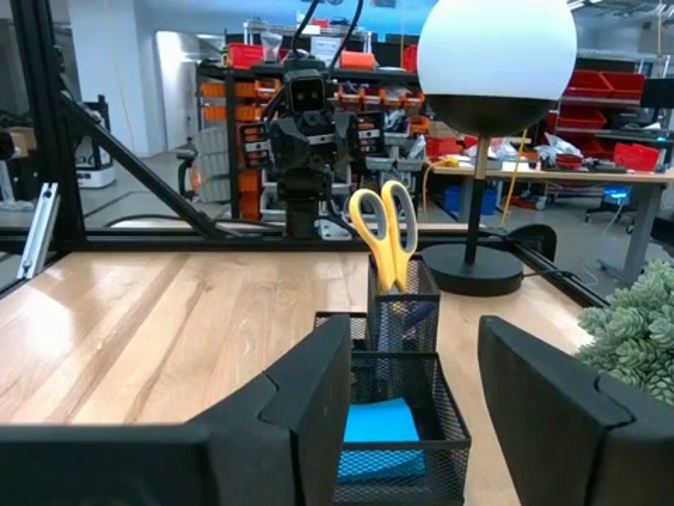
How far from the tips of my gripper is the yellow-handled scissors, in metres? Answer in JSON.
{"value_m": 0.286}

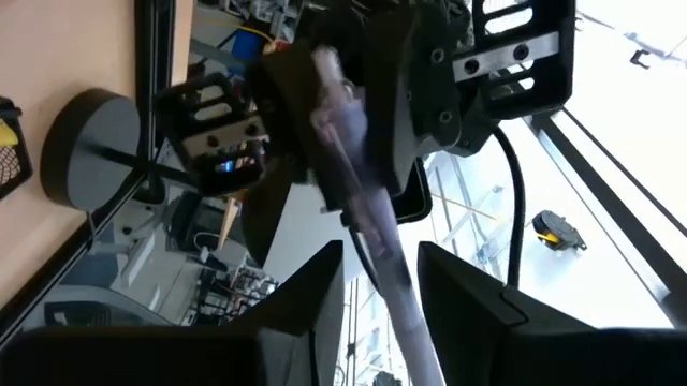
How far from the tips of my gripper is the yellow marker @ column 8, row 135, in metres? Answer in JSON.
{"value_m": 0.196}

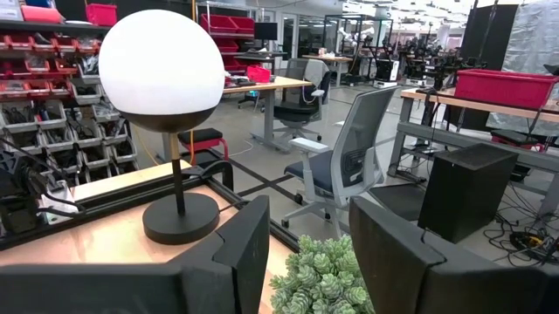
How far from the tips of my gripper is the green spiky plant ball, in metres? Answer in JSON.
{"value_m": 0.223}

